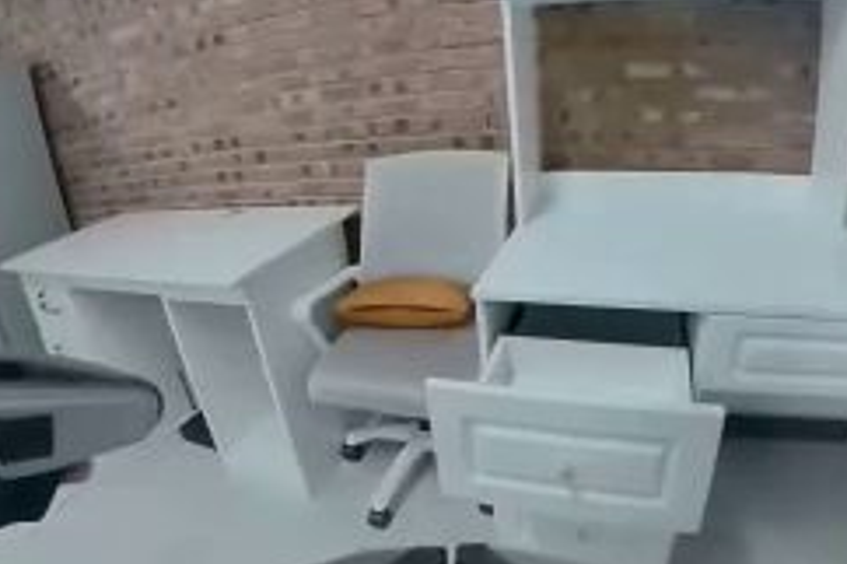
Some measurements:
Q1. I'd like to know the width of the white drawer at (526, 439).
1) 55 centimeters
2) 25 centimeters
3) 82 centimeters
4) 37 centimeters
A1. 4

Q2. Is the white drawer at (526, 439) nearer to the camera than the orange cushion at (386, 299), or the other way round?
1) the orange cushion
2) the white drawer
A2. 2

